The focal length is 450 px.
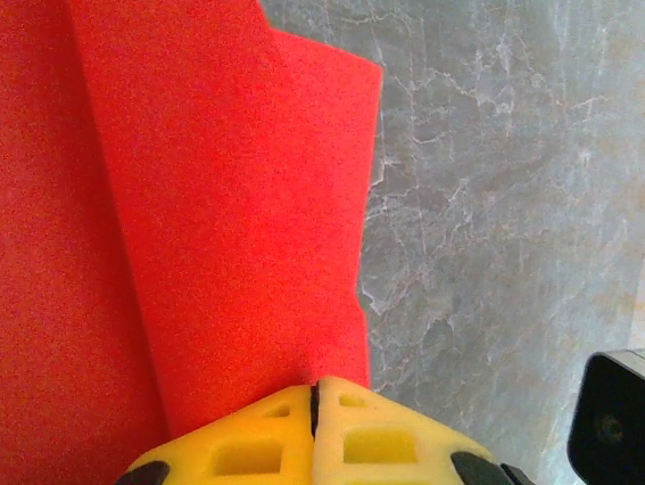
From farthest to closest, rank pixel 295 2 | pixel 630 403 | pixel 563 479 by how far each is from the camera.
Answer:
pixel 563 479 > pixel 630 403 > pixel 295 2

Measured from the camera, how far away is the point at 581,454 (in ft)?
0.461

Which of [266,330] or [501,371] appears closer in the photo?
[266,330]

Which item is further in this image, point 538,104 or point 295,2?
point 538,104

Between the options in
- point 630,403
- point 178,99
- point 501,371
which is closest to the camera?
point 178,99

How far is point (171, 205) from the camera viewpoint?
66 mm

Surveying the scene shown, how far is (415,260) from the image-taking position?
0.449 feet

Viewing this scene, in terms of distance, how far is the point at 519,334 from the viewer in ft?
0.727

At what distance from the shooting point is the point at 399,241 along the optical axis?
0.129m

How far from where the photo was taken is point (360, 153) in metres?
0.102

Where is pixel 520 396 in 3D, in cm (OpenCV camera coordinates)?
(10.5, 8.2, 23.7)

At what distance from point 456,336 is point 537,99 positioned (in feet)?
0.369

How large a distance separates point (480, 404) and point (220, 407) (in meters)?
0.153

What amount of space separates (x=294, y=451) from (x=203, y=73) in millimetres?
58

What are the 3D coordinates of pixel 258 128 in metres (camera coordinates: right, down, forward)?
(-0.011, -0.019, 0.075)

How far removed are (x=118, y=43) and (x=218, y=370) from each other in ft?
0.171

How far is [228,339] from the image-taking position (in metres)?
0.076

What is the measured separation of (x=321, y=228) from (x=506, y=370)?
0.540 feet

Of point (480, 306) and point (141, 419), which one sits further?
point (480, 306)

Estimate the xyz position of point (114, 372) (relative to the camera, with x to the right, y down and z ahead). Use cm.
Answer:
(-3.1, 1.9, 6.6)

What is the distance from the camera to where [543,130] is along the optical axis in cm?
20.8

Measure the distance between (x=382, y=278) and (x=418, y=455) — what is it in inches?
2.51

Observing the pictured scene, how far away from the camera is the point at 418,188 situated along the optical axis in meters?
0.132
